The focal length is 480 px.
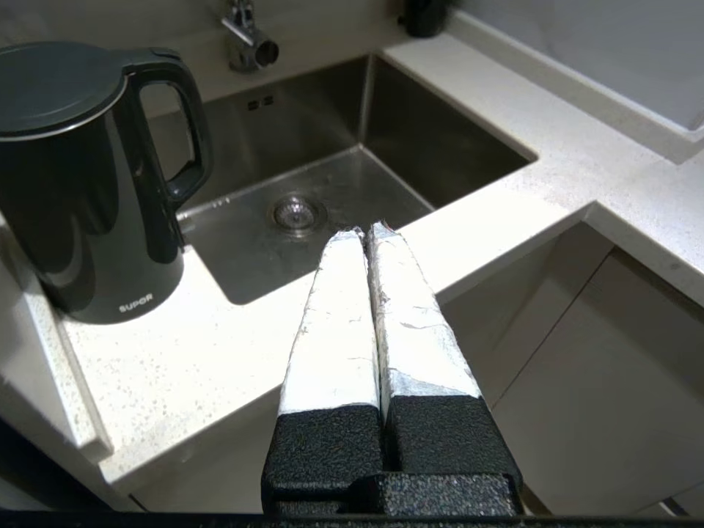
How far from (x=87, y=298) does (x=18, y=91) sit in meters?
0.18

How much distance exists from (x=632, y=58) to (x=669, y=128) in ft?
0.37

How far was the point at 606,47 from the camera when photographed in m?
0.72

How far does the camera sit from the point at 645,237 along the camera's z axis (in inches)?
24.81

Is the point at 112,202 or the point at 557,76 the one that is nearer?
the point at 112,202

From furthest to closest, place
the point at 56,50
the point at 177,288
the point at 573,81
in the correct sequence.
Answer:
the point at 573,81 > the point at 177,288 > the point at 56,50

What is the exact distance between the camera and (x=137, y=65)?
0.36 m

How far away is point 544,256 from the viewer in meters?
0.73

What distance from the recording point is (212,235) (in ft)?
2.76

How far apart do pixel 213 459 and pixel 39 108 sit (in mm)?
341

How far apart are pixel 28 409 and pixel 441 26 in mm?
890

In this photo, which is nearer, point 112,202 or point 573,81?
point 112,202

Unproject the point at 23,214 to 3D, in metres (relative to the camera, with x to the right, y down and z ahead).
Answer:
(-0.236, -0.036, 0.326)

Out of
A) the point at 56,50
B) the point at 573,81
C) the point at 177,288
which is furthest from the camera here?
the point at 573,81

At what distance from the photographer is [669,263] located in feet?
2.02

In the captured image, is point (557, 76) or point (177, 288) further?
point (557, 76)

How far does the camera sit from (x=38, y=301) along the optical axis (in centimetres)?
39.5

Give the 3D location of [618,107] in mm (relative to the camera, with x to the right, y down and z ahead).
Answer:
(400, -236, 744)

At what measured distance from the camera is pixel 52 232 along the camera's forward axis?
0.34 m

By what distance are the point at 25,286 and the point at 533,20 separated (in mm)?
798

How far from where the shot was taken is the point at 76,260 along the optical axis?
1.207 feet

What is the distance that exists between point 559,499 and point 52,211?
3.801 feet

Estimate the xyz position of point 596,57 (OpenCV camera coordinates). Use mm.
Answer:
(364, -309, 736)
